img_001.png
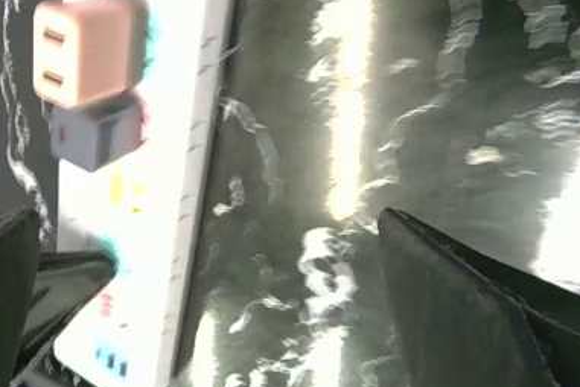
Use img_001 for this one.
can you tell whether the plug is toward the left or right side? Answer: Left
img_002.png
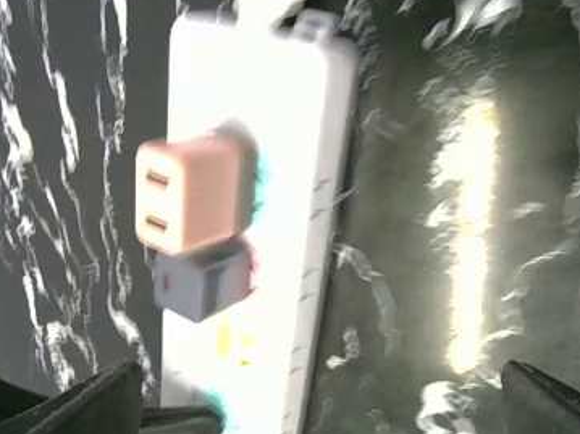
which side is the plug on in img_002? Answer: Left
